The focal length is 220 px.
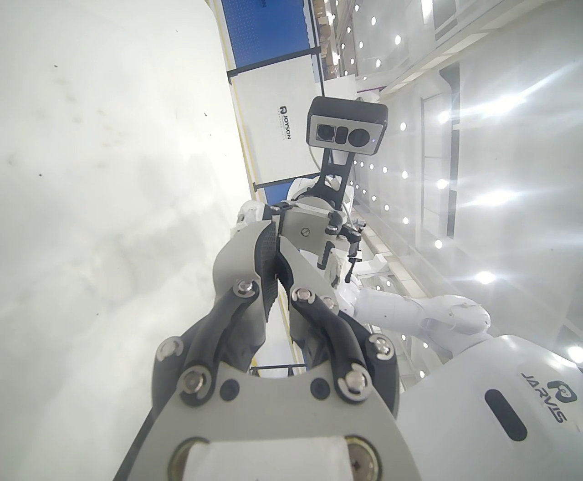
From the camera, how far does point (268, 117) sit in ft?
9.170

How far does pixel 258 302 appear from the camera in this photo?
8.9 centimetres

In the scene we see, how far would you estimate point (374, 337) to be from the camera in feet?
0.244

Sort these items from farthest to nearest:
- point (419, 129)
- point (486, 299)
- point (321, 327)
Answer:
point (419, 129)
point (486, 299)
point (321, 327)

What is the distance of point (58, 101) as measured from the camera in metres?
0.150

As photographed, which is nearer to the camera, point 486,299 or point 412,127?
point 486,299

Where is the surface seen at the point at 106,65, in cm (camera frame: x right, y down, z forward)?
(-17.4, -17.1, 19.6)

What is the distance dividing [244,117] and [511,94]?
4.070 meters

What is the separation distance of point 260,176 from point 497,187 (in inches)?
157.07

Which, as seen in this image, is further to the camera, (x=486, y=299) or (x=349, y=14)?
(x=349, y=14)

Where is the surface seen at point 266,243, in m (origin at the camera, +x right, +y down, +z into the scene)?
(-0.009, 0.001, 0.120)

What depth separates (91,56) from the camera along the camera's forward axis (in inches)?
7.05

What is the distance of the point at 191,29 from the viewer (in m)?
0.396

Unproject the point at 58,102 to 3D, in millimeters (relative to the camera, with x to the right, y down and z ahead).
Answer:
(-171, -105, 150)

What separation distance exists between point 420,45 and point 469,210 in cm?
330.0

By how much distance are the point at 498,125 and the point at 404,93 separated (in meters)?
2.394

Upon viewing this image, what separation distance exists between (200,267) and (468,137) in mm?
5278

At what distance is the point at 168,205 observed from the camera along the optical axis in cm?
28.3

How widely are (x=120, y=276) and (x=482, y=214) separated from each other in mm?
5281

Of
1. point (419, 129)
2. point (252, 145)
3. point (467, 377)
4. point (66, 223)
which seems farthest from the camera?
point (419, 129)

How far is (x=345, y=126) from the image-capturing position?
7.27 inches

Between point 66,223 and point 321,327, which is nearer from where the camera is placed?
point 321,327

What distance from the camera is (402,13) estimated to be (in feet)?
13.071
